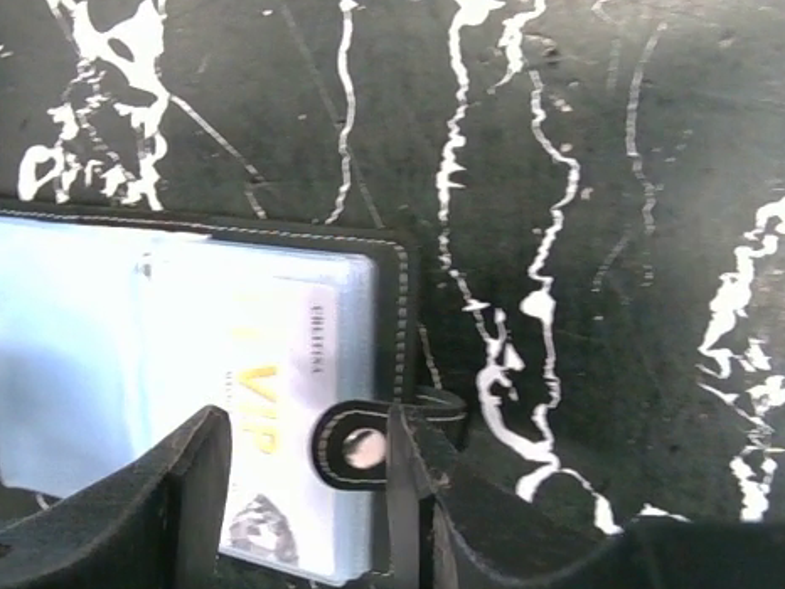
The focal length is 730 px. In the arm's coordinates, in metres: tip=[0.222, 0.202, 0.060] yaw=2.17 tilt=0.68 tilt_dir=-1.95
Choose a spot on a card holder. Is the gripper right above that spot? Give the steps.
Card holder: at (133, 312)
Going straight down, the gripper lands at: (377, 355)
Error right in the image ≈ -0.074 m
Error up in the image ≈ 0.003 m
Image right, in the arm's axes = (cos(yaw), sin(yaw)) = (cos(2.17), sin(2.17)) = (-0.564, 0.826)
Image up, in the arm's axes = (-sin(yaw), cos(yaw)) = (-0.826, -0.564)
Move = error right * image right + error up * image up = -0.074 * (-0.564, 0.826) + 0.003 * (-0.826, -0.564) = (0.039, -0.063) m
Target = tip + move = (0.222, 0.202) + (0.039, -0.063) = (0.261, 0.139) m
Distance to move = sqrt(0.039^2 + (-0.063)^2) = 0.074 m
Lined up (within 0.02 m)? 0.074 >= 0.02, so no
